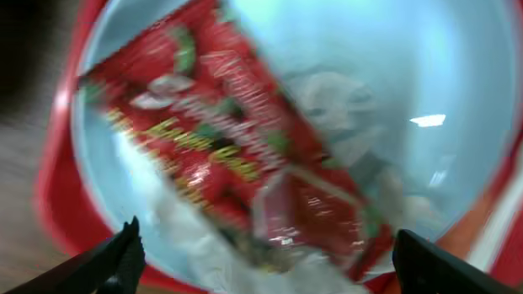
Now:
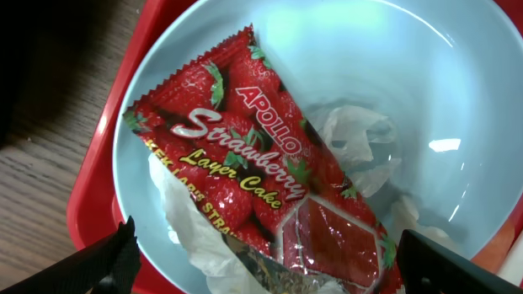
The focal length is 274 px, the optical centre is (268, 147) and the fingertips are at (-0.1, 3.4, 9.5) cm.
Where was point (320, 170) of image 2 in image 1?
[298, 139]
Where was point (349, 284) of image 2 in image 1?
[331, 254]
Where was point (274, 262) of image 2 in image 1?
[252, 239]
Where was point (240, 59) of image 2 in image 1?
[206, 23]
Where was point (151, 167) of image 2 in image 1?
[118, 143]
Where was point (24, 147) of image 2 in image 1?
out of view
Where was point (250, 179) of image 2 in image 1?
[224, 150]
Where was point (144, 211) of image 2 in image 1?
[118, 189]
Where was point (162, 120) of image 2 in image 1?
[123, 89]
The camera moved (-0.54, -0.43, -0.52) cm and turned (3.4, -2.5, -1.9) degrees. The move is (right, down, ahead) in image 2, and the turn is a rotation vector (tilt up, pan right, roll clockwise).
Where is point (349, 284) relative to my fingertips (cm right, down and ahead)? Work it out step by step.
In image 1: (331, 254)
Lens distortion: small
Corrected for the turn = (331, 254) rotated by (-3.4, 2.5, 1.9) degrees = (342, 277)
Parallax in x = 342 - 349 = -7 px, too small to triangulate
Estimated depth: about 11.6 cm
Right of the camera = (x - centre x) * depth / focal length = (349 - 268) * 11.6 / 274 = 3.4 cm
Down from the camera = (y - centre y) * depth / focal length = (284 - 147) * 11.6 / 274 = 5.8 cm
Offset = (right, down, depth) - fingertips = (3.4, 5.8, 11.6) - (-0.1, 3.4, 9.5) = (3.5, 2.4, 2.1) cm
Between the fingers? no
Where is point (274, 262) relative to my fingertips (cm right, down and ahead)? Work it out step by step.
In image 1: (252, 239)
Lens distortion: small
Corrected for the turn = (252, 239) rotated by (-3.4, 2.5, 1.9) degrees = (260, 257)
Parallax in x = 260 - 274 = -14 px
Pixels from centre = 260 - 268 = -8 px
Depth = (focal length * move right - pixels from centre * move ahead) / parallax = (274 * (-0.54) - (-8) * (-0.52)) / (-14) = (-147.96 - 4.16) / (-14) = -152.12 / (-14) = 10.9 cm
Right of the camera = (x - centre x) * depth / focal length = (274 - 268) * 10.9 / 274 = 0.2 cm
Down from the camera = (y - centre y) * depth / focal length = (262 - 147) * 10.9 / 274 = 4.6 cm
Offset = (right, down, depth) - fingertips = (0.2, 4.6, 10.9) - (-0.1, 3.4, 9.5) = (0.3, 1.2, 1.4) cm
Between the fingers? maybe
